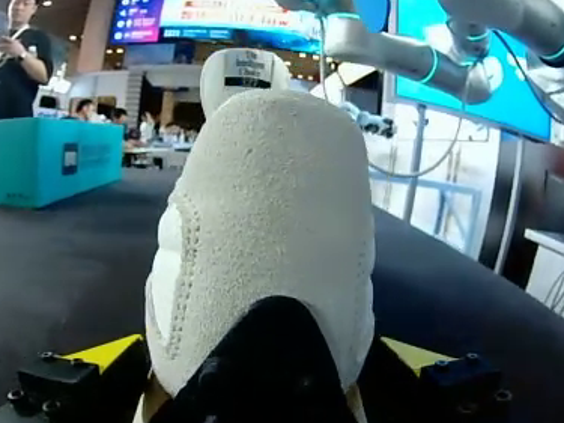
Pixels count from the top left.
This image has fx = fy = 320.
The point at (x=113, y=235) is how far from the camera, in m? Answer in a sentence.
From the lens, the point at (x=113, y=235) is about 0.33 m away.
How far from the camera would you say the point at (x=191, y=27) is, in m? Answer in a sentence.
Seen from the camera, the point at (x=191, y=27) lies at a depth of 5.87 m.
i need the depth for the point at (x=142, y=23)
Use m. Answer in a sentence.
Along the camera's viewing axis, the point at (x=142, y=23) is 5.72 m out.
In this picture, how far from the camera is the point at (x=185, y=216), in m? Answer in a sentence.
In this image, the depth of the point at (x=185, y=216) is roughly 0.07 m.
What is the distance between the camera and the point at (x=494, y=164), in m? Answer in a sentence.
From where the picture was taken, the point at (x=494, y=164) is about 1.71 m away.
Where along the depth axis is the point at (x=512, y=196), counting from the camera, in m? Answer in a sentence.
In camera coordinates, the point at (x=512, y=196) has a depth of 1.56 m.
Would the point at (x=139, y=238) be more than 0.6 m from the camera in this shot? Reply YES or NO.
NO
